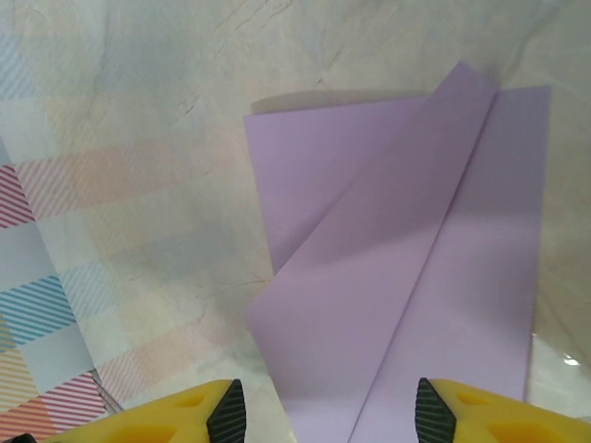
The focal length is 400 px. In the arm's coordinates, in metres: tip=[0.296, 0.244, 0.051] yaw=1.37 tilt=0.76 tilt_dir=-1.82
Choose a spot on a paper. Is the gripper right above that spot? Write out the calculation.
Paper: at (324, 320)
Spot straight below the gripper: (426, 322)
Offset right in the image ≈ -0.041 m
Offset up in the image ≈ -0.019 m
Image right, in the arm's axes = (cos(yaw), sin(yaw)) = (cos(1.37), sin(1.37)) = (0.199, 0.980)
Image up, in the arm's axes = (-sin(yaw), cos(yaw)) = (-0.980, 0.199)
Move = offset right × image right + offset up × image up = -0.041 × (0.199, 0.980) + (-0.019) × (-0.980, 0.199) = (0.010, -0.044) m
New position = tip + move = (0.296, 0.244) + (0.010, -0.044) = (0.306, 0.200) m
Length of the move = √(0.010² + (-0.044)²) = 0.045 m
Lined up (within 0.02 m)? 0.045 ≥ 0.02, so no
